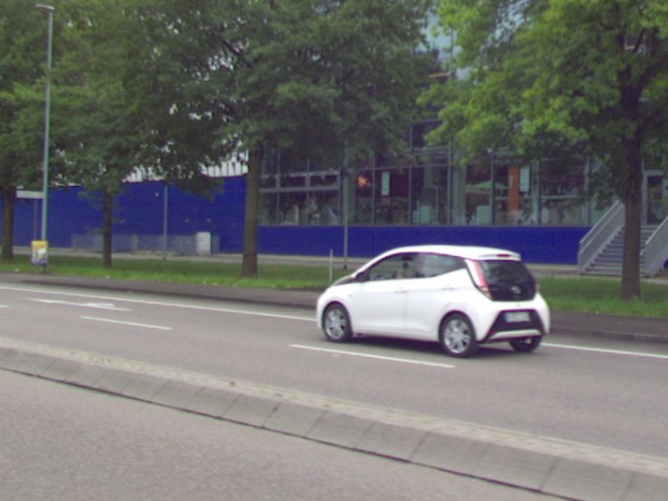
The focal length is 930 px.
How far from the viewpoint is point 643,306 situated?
18.3m

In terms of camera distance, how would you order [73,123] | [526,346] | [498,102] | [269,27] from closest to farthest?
[526,346]
[498,102]
[269,27]
[73,123]

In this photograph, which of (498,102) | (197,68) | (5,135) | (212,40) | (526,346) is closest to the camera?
(526,346)

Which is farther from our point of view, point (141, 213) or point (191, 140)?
point (141, 213)

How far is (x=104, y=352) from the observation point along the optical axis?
11734 millimetres

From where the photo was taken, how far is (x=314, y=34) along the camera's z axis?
2895 cm

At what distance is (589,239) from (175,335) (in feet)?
77.4

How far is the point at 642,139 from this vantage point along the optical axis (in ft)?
74.2

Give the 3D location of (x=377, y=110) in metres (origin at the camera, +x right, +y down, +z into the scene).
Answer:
(1.50, -4.45, 30.29)

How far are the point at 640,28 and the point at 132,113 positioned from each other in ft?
69.8

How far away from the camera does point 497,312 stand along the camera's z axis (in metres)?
11.5

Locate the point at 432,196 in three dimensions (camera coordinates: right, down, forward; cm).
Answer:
(718, -379, 6666)

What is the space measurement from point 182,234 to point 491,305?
171 ft

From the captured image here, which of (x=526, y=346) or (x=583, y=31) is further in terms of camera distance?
(x=583, y=31)

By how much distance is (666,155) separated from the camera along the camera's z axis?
88.9 ft

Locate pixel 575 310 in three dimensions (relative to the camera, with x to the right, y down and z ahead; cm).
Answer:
(312, 76, 1176)

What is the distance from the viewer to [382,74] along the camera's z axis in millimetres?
33849

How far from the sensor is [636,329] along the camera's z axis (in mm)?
16136

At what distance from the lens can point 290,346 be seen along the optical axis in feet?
43.6

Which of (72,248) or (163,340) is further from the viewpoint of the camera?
(72,248)

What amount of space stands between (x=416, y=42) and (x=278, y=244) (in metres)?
27.0

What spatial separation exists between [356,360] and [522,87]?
1069 centimetres

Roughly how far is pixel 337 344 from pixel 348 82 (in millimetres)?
22076
